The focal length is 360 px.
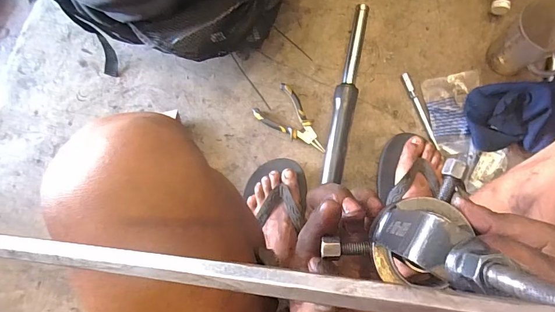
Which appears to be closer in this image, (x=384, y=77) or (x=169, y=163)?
(x=169, y=163)

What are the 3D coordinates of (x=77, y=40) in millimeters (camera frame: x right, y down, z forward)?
(-388, -226, 714)

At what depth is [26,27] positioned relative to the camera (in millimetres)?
741

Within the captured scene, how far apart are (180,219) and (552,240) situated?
0.197 metres

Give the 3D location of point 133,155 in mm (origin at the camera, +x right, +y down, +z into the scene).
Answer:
(-81, -1, 207)

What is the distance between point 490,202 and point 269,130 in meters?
0.433

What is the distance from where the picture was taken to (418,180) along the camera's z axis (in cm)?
56.8

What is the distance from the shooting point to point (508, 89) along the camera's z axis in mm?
587

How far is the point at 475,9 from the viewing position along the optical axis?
652 mm

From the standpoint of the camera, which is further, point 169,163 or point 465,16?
point 465,16

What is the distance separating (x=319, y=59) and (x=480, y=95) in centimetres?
29.5

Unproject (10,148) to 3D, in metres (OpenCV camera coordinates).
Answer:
(-0.504, -0.015, 0.713)

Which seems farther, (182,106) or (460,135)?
(182,106)

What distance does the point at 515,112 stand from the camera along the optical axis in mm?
575

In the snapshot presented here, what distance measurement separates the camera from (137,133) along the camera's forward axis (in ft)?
0.697

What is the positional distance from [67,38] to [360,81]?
577 mm

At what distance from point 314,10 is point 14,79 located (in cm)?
59.9

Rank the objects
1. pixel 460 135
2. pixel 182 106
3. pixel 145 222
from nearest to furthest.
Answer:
pixel 145 222 → pixel 460 135 → pixel 182 106

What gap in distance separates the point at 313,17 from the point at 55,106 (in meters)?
0.527

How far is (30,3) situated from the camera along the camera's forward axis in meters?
0.745

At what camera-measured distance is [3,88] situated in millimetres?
727

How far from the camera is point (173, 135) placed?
223mm

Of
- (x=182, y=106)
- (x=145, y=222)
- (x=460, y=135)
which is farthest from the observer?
(x=182, y=106)
